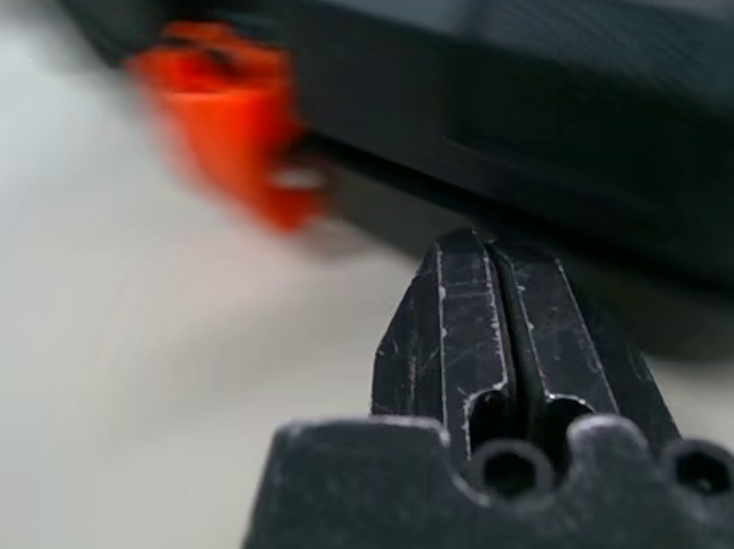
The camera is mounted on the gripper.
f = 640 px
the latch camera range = 11.4 cm
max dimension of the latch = 4.6 cm
